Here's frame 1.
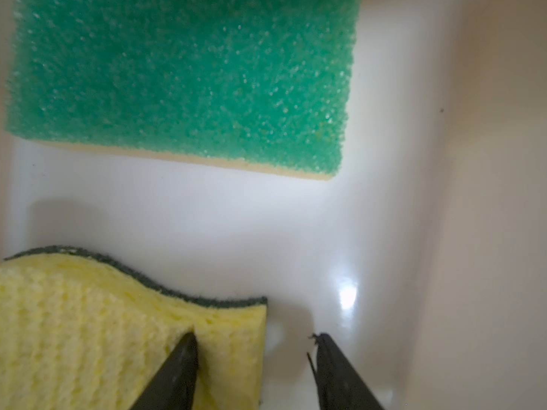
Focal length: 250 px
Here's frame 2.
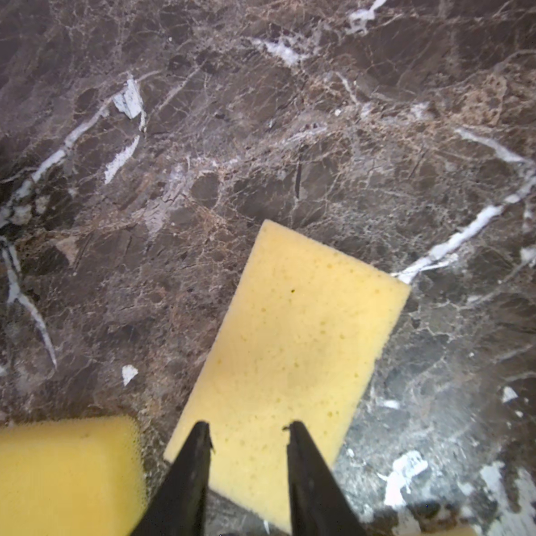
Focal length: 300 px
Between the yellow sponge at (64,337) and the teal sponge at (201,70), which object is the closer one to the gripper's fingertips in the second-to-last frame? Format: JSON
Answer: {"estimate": "yellow sponge"}
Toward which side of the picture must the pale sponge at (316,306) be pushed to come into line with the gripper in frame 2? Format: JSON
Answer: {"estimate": "left"}
